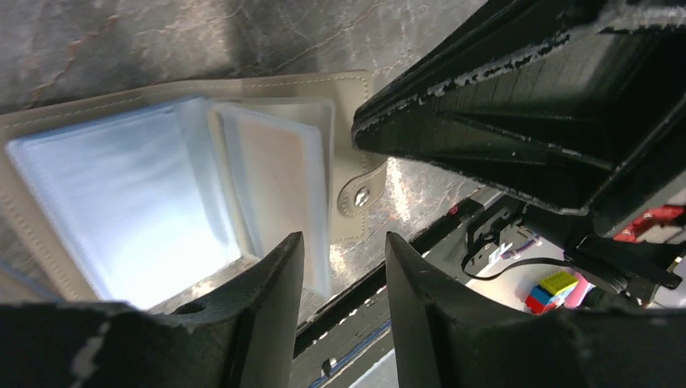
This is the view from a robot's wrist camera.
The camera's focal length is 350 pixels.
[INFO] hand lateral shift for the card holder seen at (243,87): left 1.8 inches
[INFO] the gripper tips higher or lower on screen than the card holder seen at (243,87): lower
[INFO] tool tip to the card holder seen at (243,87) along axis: 2.3 inches
